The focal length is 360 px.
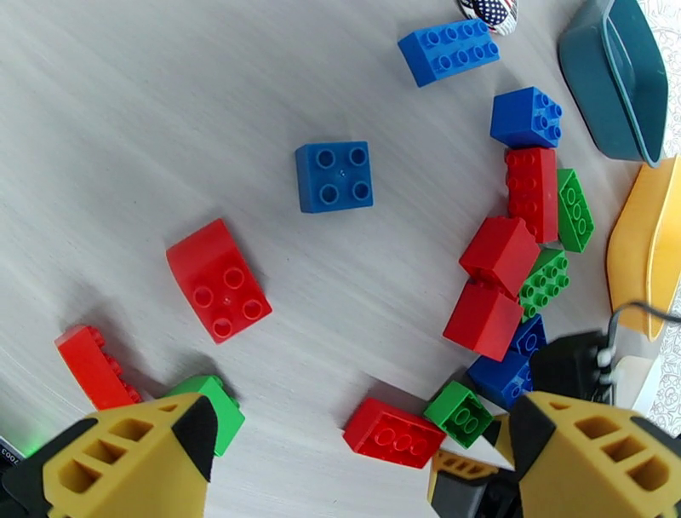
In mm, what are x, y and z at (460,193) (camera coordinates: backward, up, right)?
(-221, 40, 71)

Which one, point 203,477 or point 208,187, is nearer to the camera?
point 203,477

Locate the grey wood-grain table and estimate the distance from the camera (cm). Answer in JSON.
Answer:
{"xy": [128, 111], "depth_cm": 13.6}

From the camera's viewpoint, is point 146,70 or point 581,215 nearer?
point 146,70

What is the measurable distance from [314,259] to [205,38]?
13.3cm

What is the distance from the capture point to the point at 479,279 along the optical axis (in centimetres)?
22.0

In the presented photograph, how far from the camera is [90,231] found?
135 mm

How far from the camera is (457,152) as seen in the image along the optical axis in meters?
0.22

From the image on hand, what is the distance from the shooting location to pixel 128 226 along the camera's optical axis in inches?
5.66

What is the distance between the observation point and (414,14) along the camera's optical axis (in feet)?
0.64

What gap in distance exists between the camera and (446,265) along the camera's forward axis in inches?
8.76

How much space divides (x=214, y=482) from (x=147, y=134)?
19.9cm

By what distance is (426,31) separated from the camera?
6.78 inches

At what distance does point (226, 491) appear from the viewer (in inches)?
6.90

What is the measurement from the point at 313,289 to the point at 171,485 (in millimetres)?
131

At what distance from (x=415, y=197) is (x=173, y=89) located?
0.15m

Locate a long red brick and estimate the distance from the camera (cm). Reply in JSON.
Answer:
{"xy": [393, 434], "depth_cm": 19.5}

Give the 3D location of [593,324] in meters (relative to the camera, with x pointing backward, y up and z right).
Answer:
(-0.332, -0.079, 0.283)

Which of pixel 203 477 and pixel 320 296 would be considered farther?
pixel 320 296
